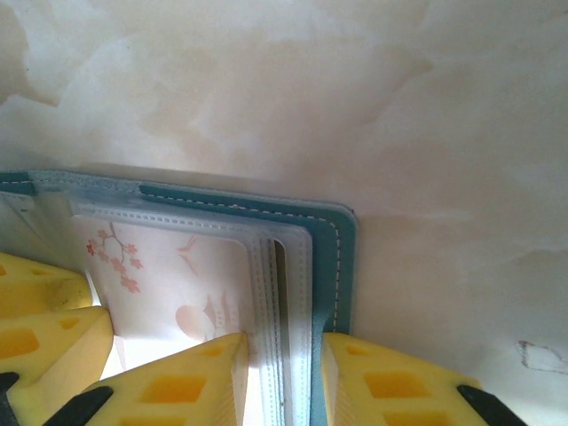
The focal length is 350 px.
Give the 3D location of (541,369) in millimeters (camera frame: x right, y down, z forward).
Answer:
(57, 34, 77)

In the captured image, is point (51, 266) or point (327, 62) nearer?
point (327, 62)

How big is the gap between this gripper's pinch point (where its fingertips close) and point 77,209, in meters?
0.07

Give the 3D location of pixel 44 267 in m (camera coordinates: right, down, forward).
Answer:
(-0.079, 0.017, 0.114)

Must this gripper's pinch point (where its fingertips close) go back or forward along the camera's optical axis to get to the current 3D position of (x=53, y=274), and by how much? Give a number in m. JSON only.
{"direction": "forward", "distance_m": 0.018}

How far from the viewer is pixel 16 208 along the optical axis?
110mm

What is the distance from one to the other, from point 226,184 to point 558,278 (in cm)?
7.3

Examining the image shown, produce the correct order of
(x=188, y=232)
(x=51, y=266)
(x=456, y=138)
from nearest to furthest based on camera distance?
(x=456, y=138)
(x=188, y=232)
(x=51, y=266)

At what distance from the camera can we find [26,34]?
0.09 meters

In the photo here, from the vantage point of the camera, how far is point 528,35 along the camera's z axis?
53 mm

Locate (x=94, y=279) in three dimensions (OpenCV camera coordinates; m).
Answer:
(-0.056, 0.018, 0.102)

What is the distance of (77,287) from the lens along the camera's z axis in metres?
0.12

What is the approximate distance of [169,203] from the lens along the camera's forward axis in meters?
0.09

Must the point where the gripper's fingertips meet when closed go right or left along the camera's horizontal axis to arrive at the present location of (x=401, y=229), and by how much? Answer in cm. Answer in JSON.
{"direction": "right", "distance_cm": 2.4}

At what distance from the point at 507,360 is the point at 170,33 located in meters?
0.10

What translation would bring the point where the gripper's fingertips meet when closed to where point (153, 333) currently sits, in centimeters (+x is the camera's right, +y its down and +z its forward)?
(-3.9, -0.1, 1.0)

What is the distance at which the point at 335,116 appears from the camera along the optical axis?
0.228 ft

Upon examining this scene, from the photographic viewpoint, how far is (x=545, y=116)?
57 millimetres

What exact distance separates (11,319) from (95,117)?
57 millimetres

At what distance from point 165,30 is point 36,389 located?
0.08 m

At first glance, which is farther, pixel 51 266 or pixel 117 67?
pixel 51 266

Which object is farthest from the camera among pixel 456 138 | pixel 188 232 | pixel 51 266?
pixel 51 266

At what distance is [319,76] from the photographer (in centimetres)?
6.7

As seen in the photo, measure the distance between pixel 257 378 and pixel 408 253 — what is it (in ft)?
0.18

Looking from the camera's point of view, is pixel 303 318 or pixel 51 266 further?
pixel 51 266

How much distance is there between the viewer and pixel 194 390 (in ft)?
0.23
